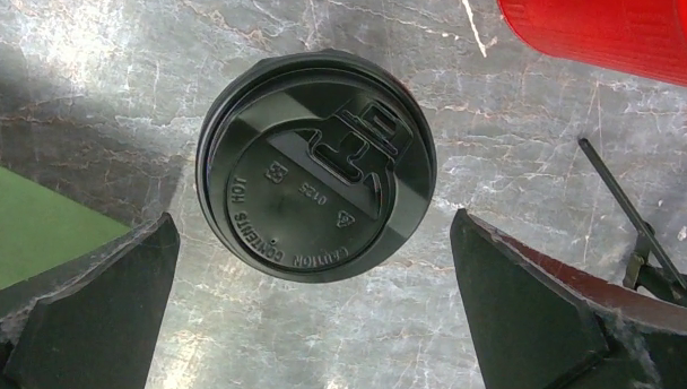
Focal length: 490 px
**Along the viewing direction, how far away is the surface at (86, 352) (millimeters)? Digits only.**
91

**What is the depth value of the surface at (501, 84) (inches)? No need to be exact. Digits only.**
12

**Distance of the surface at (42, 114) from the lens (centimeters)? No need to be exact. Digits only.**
26

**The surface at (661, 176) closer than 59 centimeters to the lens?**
Yes.

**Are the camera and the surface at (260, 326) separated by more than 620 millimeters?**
No.

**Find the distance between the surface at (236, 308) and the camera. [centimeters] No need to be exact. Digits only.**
33

